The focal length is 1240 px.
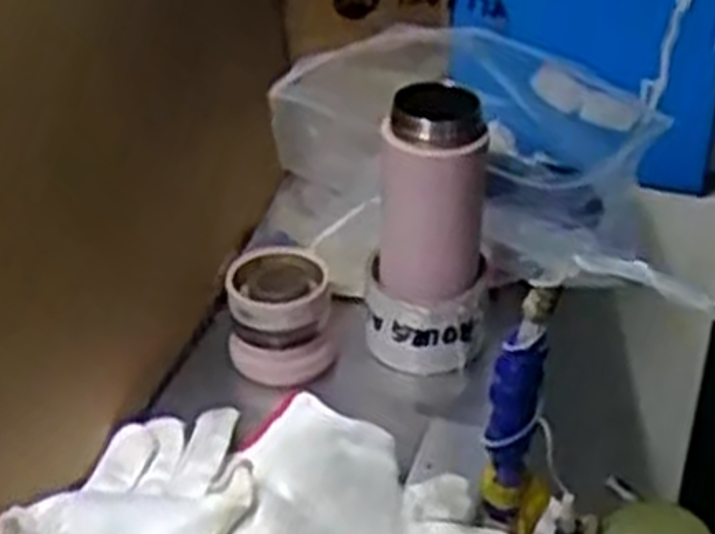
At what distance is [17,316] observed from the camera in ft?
2.26

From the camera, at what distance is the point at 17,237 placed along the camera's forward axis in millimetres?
685

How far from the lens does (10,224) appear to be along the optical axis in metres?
0.68

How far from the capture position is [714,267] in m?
1.03

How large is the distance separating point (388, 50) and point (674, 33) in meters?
0.23

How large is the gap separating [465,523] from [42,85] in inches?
12.90

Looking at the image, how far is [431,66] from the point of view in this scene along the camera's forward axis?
0.86 m

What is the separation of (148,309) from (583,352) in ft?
1.86

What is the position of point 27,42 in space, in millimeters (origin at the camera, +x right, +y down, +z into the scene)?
(-167, -114, 649)

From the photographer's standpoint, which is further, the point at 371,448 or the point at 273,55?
the point at 273,55

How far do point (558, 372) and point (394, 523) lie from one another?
606 millimetres

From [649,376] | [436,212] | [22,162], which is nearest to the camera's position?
[22,162]

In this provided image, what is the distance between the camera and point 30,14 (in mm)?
641

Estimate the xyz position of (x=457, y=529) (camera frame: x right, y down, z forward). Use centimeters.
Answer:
(5.5, 14.5, 67.5)

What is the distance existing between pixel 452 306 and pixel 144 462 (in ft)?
0.70

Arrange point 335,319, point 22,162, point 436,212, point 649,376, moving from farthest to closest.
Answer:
point 649,376 > point 335,319 > point 436,212 > point 22,162

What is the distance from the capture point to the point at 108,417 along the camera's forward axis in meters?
0.75

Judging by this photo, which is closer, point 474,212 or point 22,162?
point 22,162

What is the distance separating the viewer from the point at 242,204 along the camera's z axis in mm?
891

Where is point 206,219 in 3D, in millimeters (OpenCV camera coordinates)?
(-103, -33, 859)

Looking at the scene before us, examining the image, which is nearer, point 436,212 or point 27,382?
point 27,382

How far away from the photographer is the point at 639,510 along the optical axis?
735 mm

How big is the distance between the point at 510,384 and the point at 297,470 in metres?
0.16
